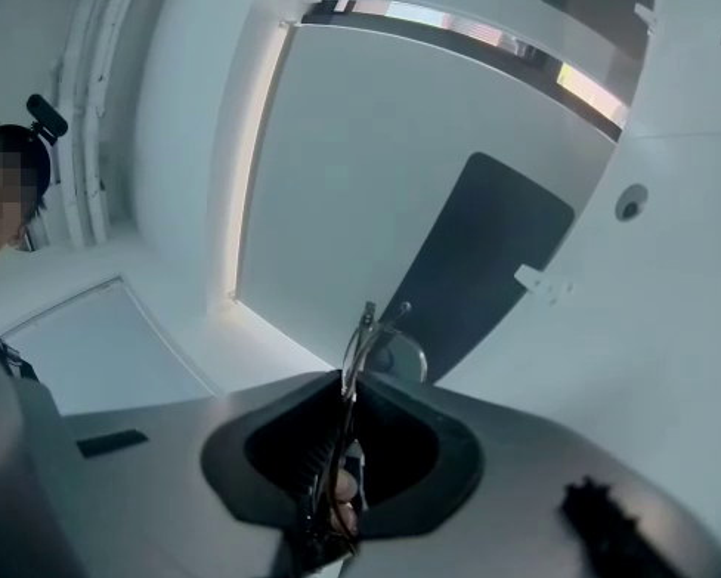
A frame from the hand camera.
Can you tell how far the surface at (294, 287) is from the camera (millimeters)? 942 mm
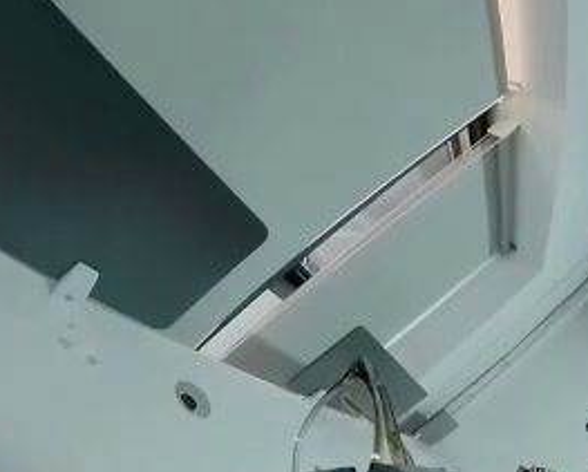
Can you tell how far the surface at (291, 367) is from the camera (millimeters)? 1147 mm
